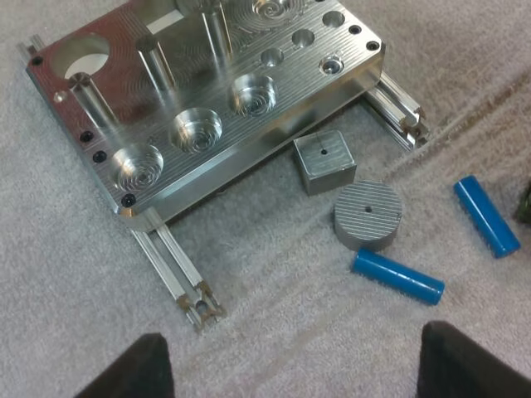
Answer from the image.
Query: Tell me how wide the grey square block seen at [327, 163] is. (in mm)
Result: 40 mm
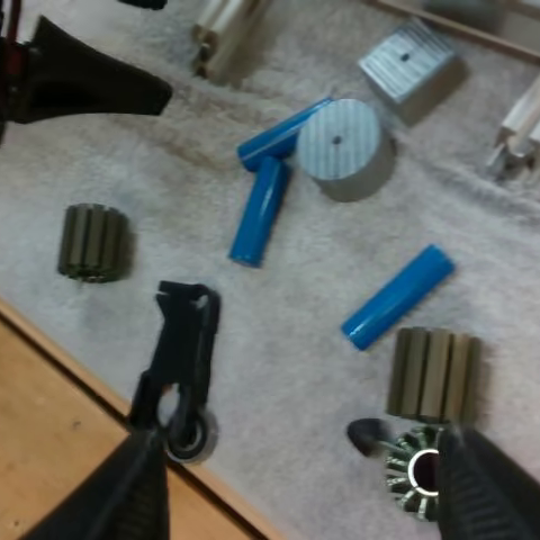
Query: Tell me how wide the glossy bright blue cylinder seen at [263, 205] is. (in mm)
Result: 19 mm
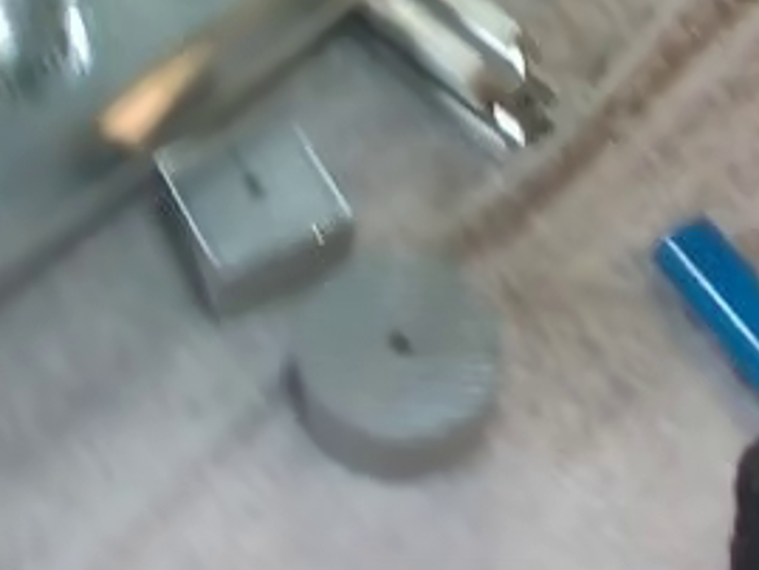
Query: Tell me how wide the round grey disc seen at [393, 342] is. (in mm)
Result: 48 mm
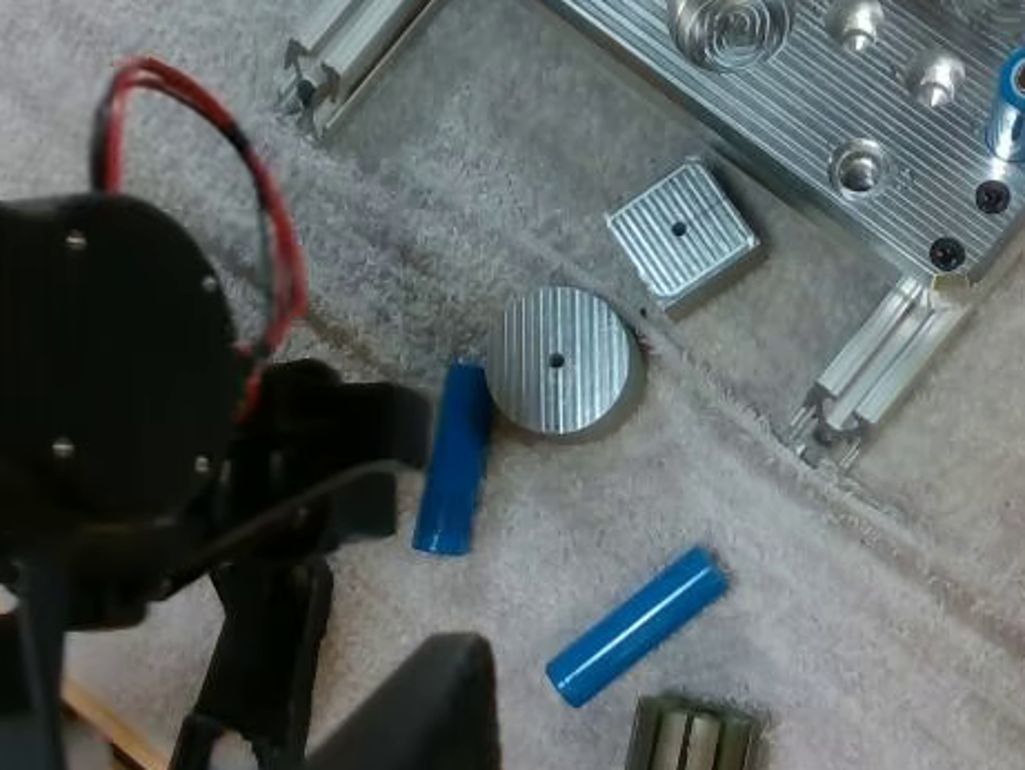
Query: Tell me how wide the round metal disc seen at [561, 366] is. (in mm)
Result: 51 mm
